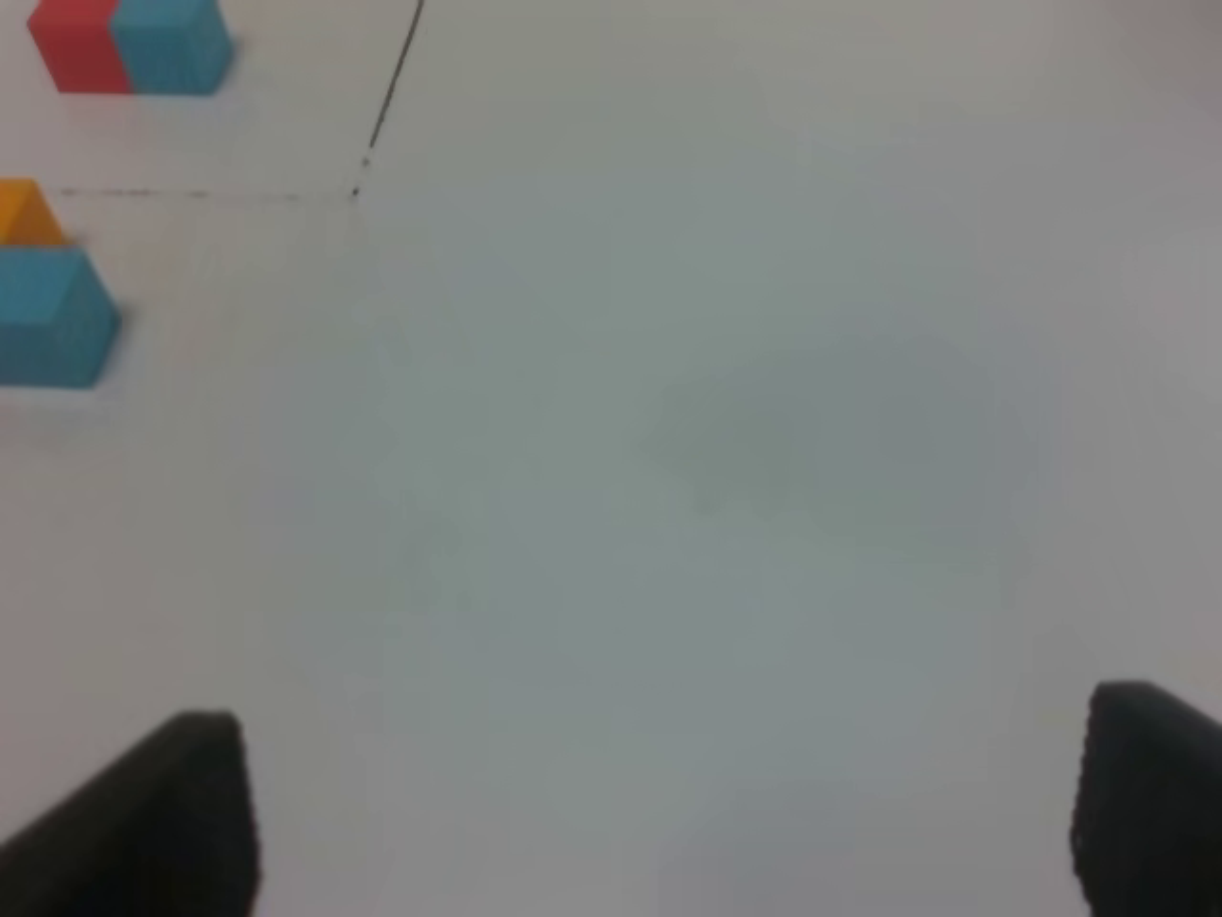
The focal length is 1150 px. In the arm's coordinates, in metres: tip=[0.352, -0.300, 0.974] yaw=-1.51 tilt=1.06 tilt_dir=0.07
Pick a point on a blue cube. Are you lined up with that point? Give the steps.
Blue cube: at (48, 314)
Where the gripper would land if it went straight down: below the picture
Error right in the picture ≈ -0.215 m
Error up in the picture ≈ 0.266 m
Picture right, in the arm's axes = (cos(yaw), sin(yaw)) = (cos(-1.51), sin(-1.51)) = (0.061, -0.998)
Picture up, in the arm's axes = (-sin(yaw), cos(yaw)) = (0.998, 0.061)
Move = error right × picture right + error up × picture up = -0.215 × (0.061, -0.998) + 0.266 × (0.998, 0.061) = (0.252, 0.231) m
Target = tip + move = (0.352, -0.300) + (0.252, 0.231) = (0.604, -0.069) m
Length of the move = √(0.252² + 0.231²) = 0.342 m
Lined up (within 0.02 m)? 0.342 ≥ 0.02, so no
